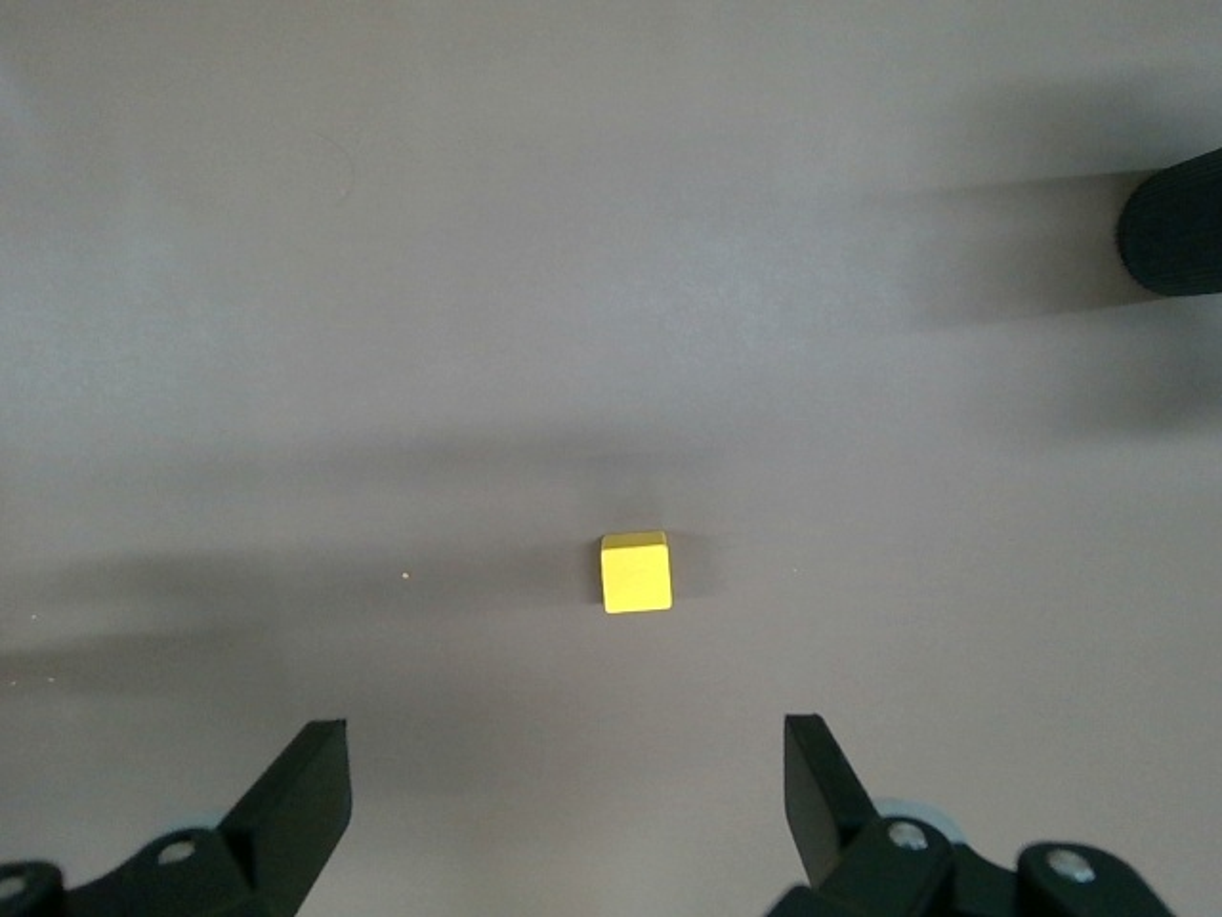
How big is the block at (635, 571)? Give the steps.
Actual size ≈ 5.8 cm
Edge pixels: (633, 534), (638, 612)
Apparent size = √((638 − 633)² + (612 − 534)²) = 78 px
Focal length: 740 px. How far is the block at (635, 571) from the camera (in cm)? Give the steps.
Depth = focal length × actual size ÷ apparent size = 740 × 5.8 ÷ 78 = 55.0 cm
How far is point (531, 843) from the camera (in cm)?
62.4
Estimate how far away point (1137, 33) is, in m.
0.53
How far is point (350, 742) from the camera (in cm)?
61.5
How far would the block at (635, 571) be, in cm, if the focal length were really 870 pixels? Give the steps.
Depth = focal length × actual size ÷ apparent size = 870 × 5.8 ÷ 78 = 64.7 cm
